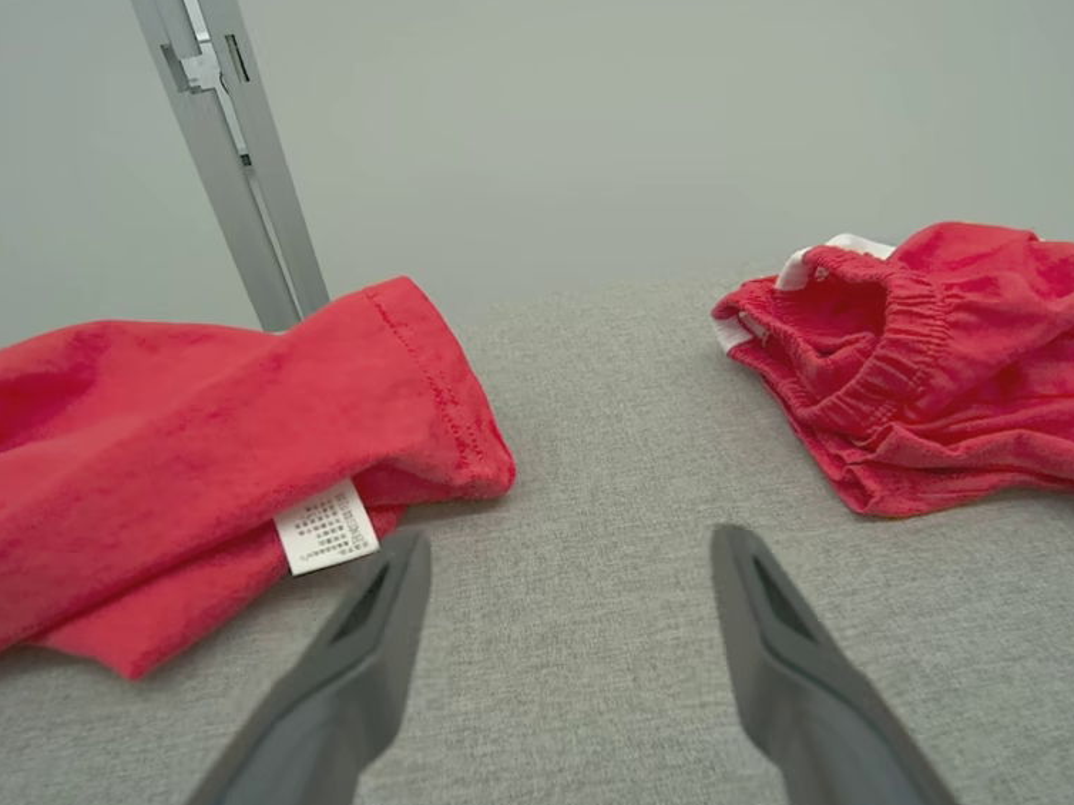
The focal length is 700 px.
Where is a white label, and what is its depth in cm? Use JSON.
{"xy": [325, 529], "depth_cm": 21.2}
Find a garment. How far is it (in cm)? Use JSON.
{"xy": [983, 365], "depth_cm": 20.8}
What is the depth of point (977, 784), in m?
0.16
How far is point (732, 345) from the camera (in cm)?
29.8
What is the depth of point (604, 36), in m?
0.59
